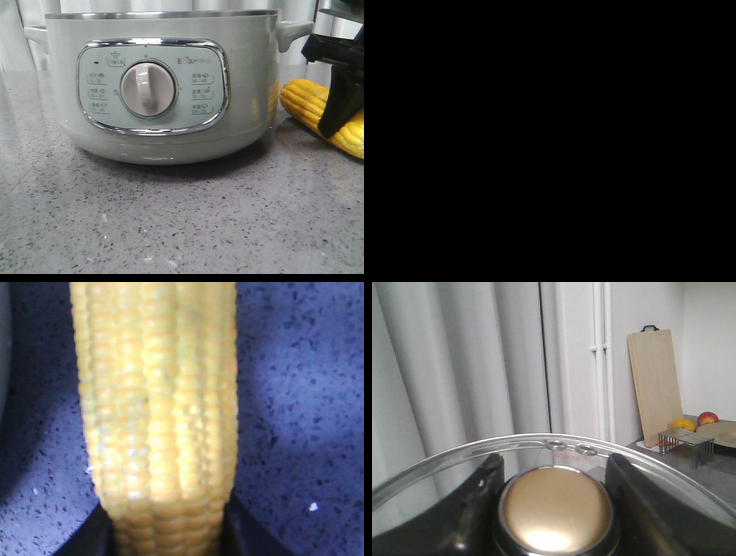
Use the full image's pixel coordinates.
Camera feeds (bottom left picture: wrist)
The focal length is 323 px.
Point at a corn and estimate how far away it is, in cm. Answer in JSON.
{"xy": [157, 402], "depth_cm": 7.9}
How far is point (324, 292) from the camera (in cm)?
11.7
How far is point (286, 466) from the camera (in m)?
0.123
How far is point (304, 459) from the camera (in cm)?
12.1
